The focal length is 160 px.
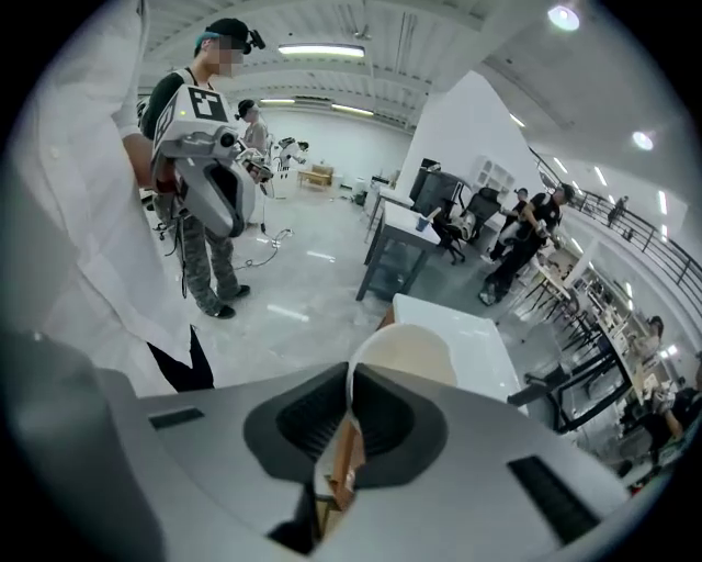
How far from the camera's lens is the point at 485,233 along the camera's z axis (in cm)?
311.8

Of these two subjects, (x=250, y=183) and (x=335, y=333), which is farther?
(x=335, y=333)

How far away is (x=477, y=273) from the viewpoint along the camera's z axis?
2.158m

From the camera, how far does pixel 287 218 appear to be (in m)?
2.513

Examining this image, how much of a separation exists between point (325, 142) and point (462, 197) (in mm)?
4924

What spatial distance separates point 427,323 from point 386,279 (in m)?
1.158

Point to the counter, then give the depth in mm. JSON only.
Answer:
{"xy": [461, 333], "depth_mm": 435}

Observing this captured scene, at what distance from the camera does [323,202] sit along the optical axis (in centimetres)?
363.4

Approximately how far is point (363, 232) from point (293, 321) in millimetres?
2093

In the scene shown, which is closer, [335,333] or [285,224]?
[335,333]

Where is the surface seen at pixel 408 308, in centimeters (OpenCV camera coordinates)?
(16.2, 8.0, 45.6)

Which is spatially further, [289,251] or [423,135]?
[423,135]

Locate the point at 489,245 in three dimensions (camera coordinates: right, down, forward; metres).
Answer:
(3.223, -0.839, 3.176)

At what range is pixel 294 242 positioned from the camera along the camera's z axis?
2032 mm

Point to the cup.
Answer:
(402, 357)

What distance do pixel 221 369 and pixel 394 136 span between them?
6.652 meters

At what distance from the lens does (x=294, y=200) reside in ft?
10.825

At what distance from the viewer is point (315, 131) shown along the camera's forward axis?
4363 mm

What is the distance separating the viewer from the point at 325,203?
11.804ft
